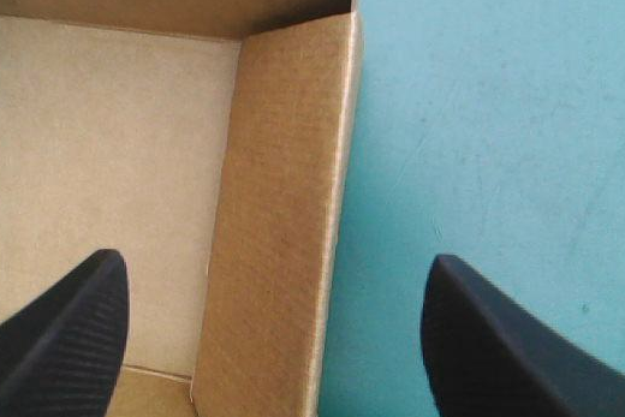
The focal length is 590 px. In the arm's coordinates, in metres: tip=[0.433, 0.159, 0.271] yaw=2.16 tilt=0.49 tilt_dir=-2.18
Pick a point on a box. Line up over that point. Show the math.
Box: at (154, 111)
Where the gripper would land: (318, 255)
Offset right in the picture ≈ -0.099 m
Offset up in the picture ≈ 0.064 m
Picture right, in the arm's axes = (cos(yaw), sin(yaw)) = (cos(2.16), sin(2.16)) = (-0.556, 0.831)
Picture up, in the arm's axes = (-sin(yaw), cos(yaw)) = (-0.831, -0.556)
Move = offset right × picture right + offset up × picture up = -0.099 × (-0.556, 0.831) + 0.064 × (-0.831, -0.556) = (0.002, -0.118) m
Goal = tip + move = (0.433, 0.159) + (0.002, -0.118) = (0.435, 0.041) m
Length of the move = √(0.002² + (-0.118)²) = 0.118 m
Lined up to begin with (within 0.02 m)? 0.118 ≥ 0.02, so no
